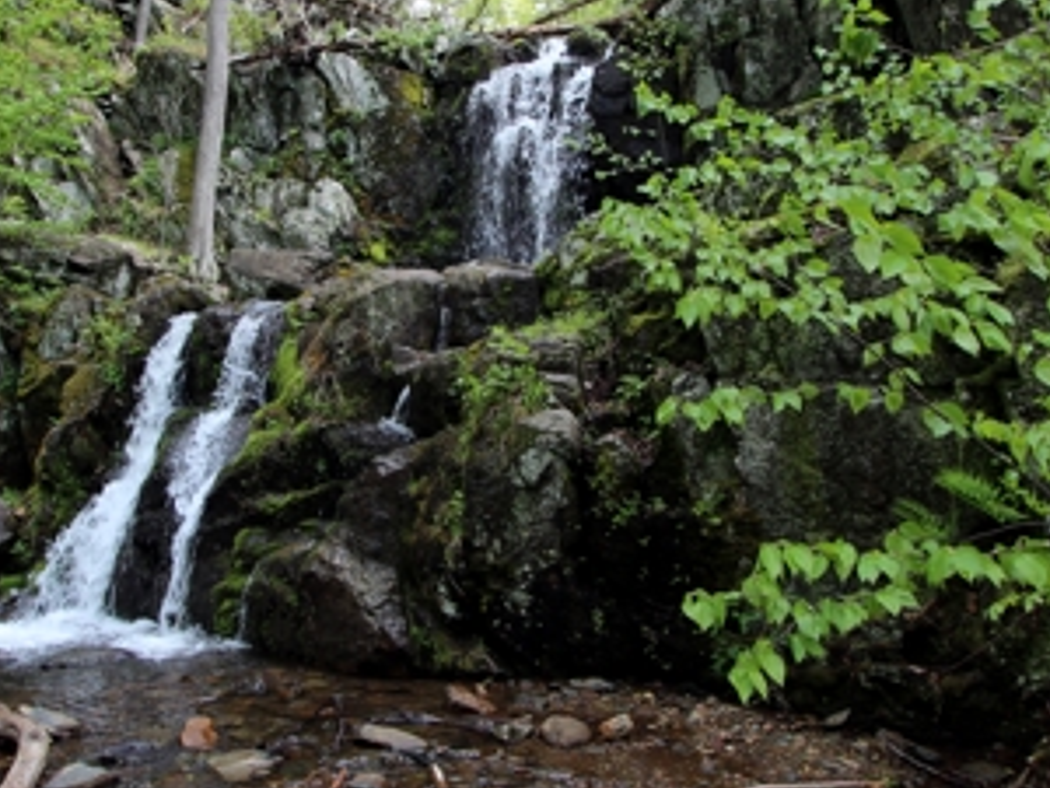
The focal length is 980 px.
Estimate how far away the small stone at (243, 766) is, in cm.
539.5
